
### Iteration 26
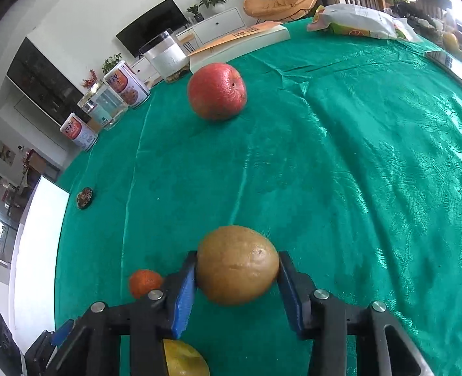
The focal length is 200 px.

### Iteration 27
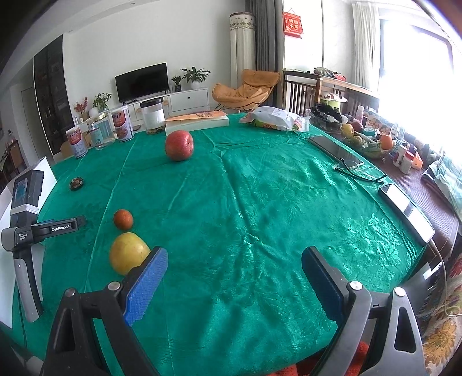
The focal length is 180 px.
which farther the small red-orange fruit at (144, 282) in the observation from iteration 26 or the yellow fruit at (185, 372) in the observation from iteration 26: small red-orange fruit
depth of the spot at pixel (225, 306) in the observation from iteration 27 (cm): 15
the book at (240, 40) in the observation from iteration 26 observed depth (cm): 31
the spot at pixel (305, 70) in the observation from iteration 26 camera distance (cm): 22
